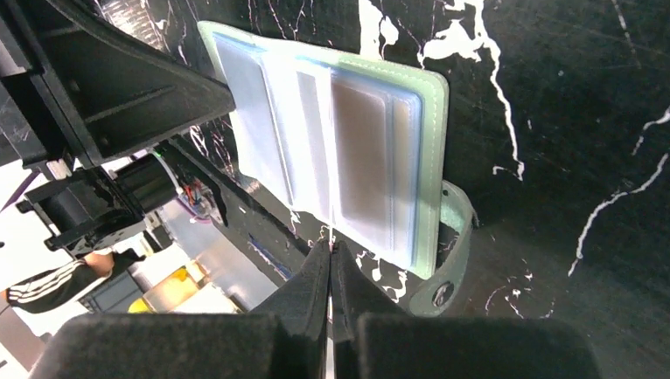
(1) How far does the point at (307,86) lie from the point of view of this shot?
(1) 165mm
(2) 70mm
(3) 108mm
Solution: (1)
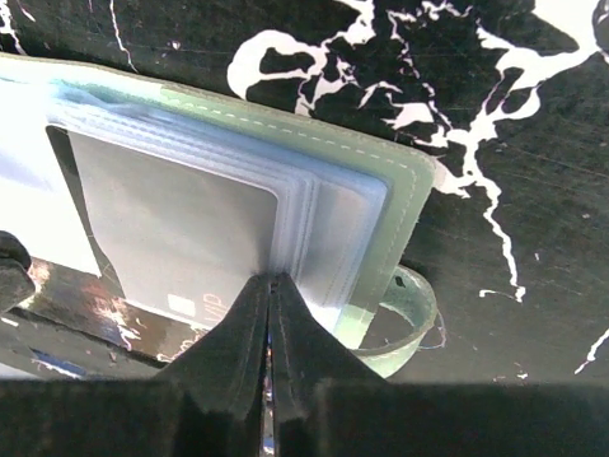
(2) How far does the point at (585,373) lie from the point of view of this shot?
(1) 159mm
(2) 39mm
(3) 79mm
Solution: (1)
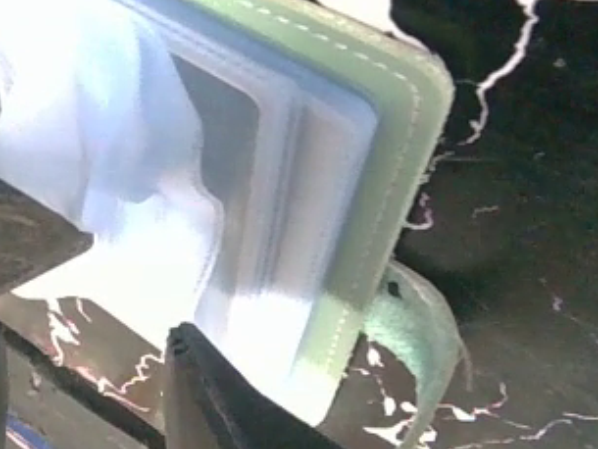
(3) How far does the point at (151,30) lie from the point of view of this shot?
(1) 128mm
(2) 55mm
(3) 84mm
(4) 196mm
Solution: (1)
